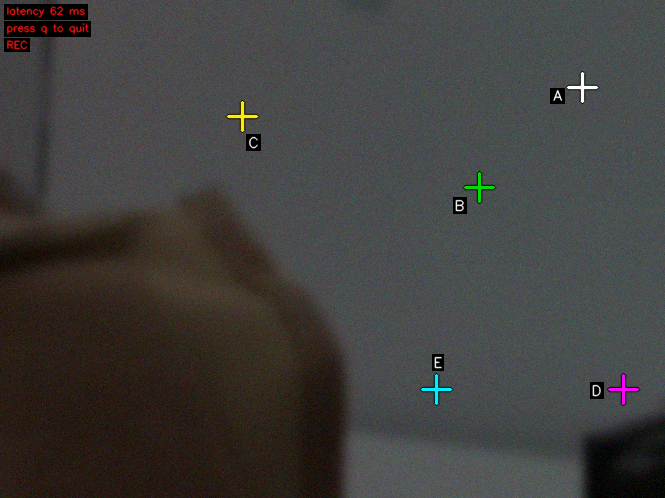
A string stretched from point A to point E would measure 22.5 cm.
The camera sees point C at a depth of 97.2 cm.
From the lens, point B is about 94.2 cm away.
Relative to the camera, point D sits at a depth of 94.2 cm.
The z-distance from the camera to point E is 97.6 cm.
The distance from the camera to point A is 91.2 cm.
